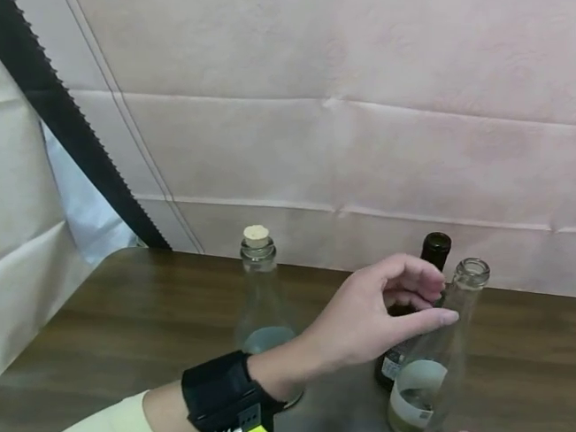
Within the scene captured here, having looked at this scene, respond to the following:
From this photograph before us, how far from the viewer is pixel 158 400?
34.5cm

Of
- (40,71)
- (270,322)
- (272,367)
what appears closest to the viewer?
(272,367)

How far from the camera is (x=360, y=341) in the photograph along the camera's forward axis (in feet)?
1.077

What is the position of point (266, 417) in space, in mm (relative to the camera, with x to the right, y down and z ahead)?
(-19, 182, 338)

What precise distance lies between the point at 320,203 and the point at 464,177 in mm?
219

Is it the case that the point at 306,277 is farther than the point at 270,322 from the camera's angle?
Yes

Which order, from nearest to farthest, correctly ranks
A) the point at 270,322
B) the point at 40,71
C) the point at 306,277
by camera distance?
the point at 270,322, the point at 40,71, the point at 306,277

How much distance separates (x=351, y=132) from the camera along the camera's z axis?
1.811 ft

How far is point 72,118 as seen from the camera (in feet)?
1.968

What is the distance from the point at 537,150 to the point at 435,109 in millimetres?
148

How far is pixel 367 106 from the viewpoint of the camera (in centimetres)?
52.1

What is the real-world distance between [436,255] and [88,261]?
2.033 feet

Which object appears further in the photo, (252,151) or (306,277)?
(306,277)

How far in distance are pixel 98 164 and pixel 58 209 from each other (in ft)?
0.336

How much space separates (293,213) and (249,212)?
0.072 metres

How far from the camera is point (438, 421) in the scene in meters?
0.476

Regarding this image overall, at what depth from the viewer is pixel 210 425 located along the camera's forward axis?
33.1cm

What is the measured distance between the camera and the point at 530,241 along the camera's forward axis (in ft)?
2.017

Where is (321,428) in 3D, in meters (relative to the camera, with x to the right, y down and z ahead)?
(0.040, 0.301, 0.515)

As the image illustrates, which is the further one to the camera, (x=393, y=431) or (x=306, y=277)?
(x=306, y=277)

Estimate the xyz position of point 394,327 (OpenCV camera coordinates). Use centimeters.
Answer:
(8.6, 10.2, 33.2)

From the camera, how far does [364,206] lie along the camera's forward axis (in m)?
0.635

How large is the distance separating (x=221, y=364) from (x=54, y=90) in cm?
41.6
